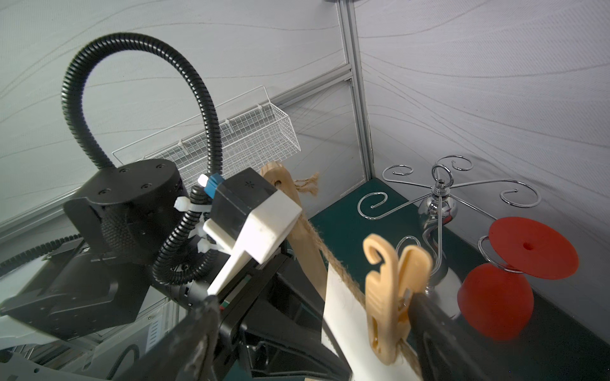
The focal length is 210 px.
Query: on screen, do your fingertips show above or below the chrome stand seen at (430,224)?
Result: The fingertips appear below the chrome stand seen at (430,224) in the photo.
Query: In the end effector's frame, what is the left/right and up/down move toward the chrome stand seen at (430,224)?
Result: Shift 18.9 cm right and 11.7 cm down.
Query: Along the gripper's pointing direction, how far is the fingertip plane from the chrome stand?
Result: That'd be 22.1 cm.
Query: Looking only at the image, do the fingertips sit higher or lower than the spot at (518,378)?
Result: In the image, the fingertips appear higher than the spot at (518,378).
